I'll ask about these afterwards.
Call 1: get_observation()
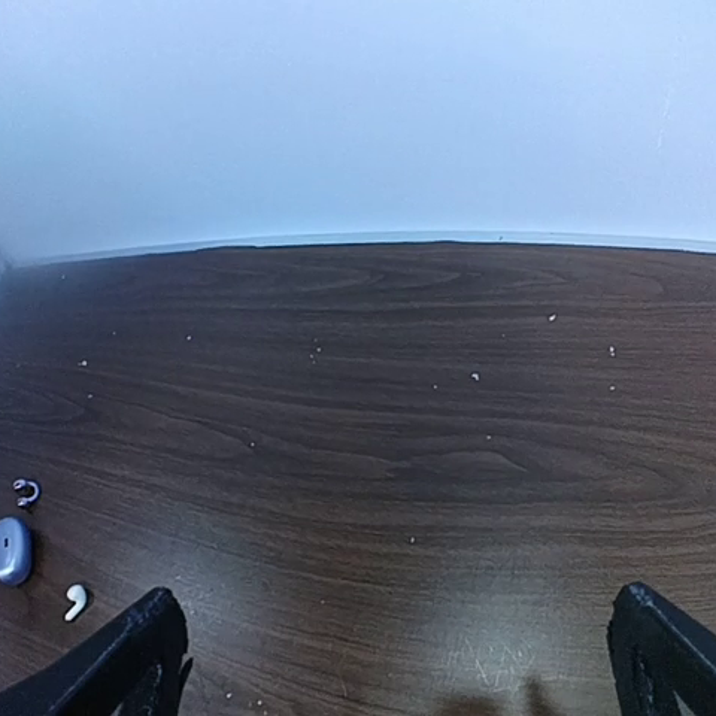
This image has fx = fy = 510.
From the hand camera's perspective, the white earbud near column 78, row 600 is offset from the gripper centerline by 21.3 cm down.
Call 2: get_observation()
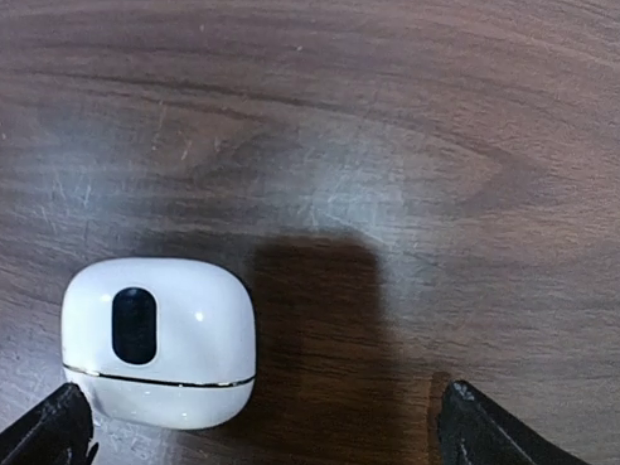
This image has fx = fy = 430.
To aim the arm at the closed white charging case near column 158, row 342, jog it 2.5 cm to the left and 1.6 cm up.
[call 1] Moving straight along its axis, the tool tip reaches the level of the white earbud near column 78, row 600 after 14.4 cm.
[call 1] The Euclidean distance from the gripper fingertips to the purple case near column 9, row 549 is 41.3 cm.
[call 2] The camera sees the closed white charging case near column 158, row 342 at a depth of 9.4 cm.
